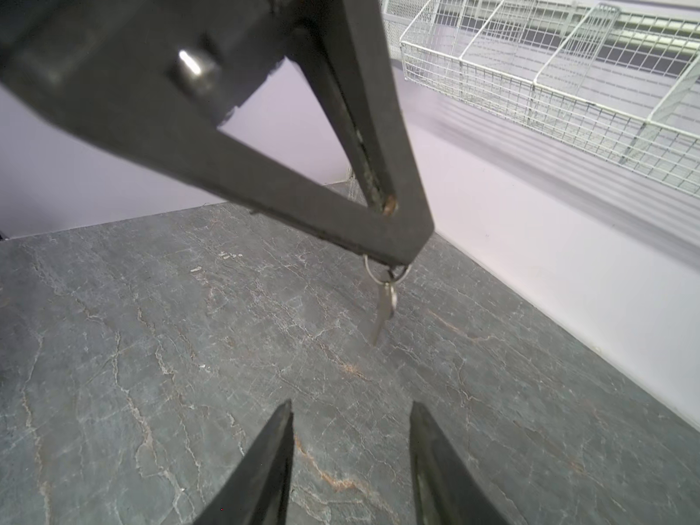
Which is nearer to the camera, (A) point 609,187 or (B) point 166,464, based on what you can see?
(B) point 166,464

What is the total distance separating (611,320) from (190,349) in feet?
2.048

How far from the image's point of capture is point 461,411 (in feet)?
1.185

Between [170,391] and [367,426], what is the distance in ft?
0.703

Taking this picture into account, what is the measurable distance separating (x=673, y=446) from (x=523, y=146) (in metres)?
0.444

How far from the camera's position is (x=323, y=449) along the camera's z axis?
0.997 ft

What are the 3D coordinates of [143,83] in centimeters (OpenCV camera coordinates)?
(-3.0, -2.5, 4.3)

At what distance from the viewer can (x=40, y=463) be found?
0.258 metres

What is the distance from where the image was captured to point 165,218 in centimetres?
52.6

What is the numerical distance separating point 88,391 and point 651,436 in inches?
26.12

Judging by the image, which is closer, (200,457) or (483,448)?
(200,457)

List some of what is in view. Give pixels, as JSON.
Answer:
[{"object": "silver key", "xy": [385, 304]}]

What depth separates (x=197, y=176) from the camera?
0.051 meters

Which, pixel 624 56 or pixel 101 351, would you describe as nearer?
pixel 101 351

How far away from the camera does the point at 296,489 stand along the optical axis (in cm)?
27.6

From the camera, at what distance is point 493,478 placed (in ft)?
1.027

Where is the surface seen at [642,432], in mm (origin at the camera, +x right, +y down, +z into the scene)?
(378, 205, 385)

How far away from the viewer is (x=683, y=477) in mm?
351
